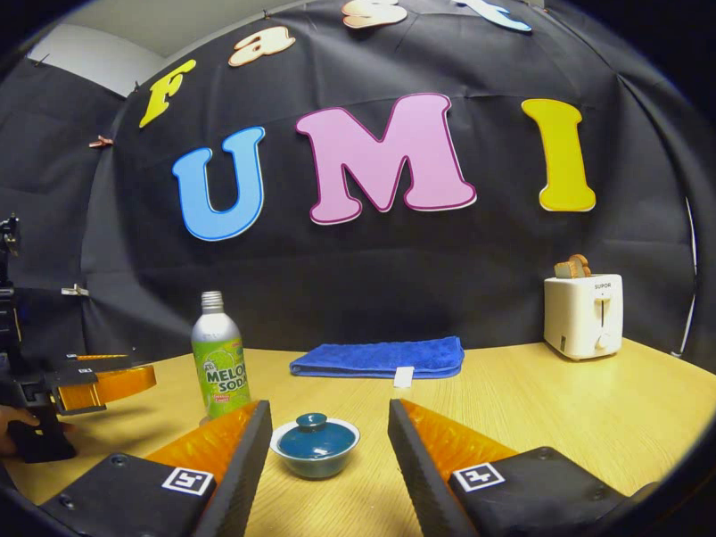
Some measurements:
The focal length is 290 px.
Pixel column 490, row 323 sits 57.8 centimeters from the camera.
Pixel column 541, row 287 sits 53.3 centimeters from the camera.
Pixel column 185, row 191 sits 70.6 centimeters from the camera.
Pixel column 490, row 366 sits 47.1 centimeters from the camera.
